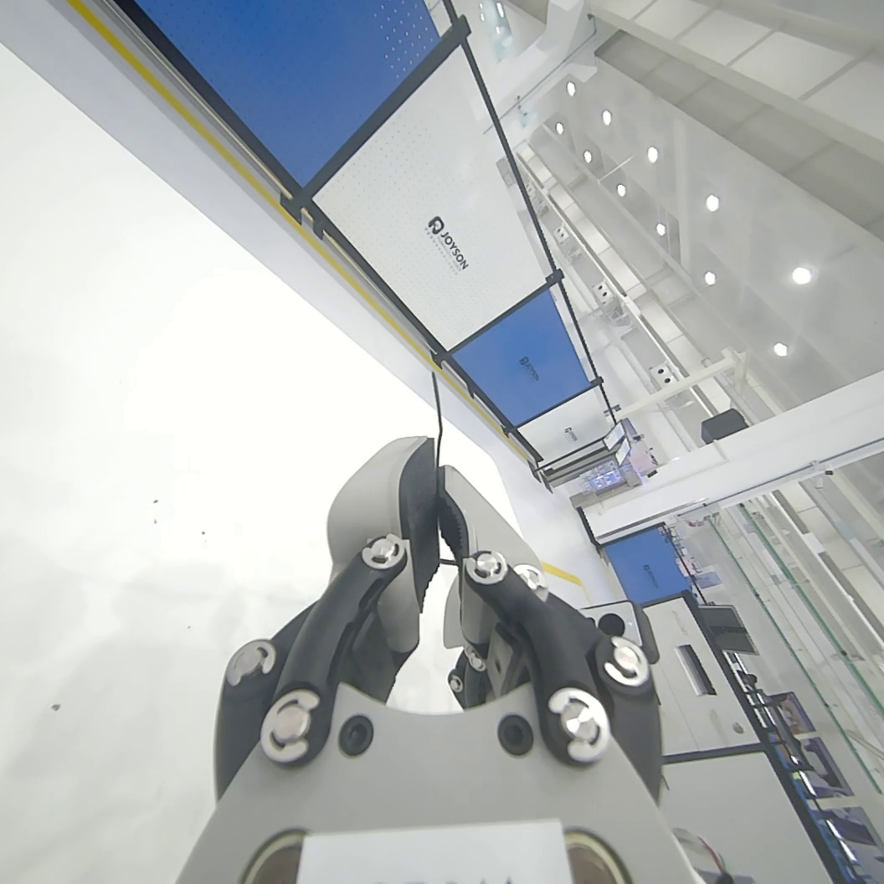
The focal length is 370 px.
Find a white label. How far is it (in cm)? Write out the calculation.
Position in the image: (499, 851)
Endpoints: (302, 852), (565, 852)
Span in pixels = 565 - 302 = 263 px
Actual span ≈ 3.6 cm
Depth = focal length × actual span / span in pixels = 370 × 3.6 / 263 = 5.1 cm
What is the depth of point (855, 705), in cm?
387.5
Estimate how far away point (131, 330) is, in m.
0.229
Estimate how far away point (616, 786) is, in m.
0.057
